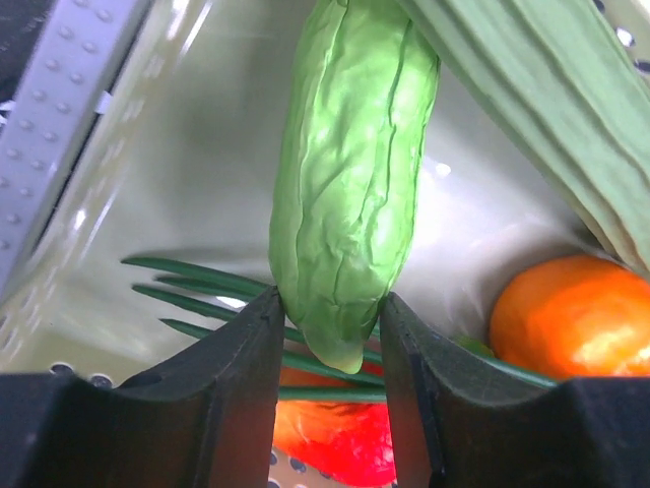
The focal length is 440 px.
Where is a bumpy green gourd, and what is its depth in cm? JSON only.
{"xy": [365, 71], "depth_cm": 11.5}
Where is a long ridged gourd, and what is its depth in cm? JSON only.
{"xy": [532, 53], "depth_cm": 10.6}
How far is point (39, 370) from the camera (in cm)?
18.8
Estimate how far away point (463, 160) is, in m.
0.199
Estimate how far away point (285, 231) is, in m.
0.128
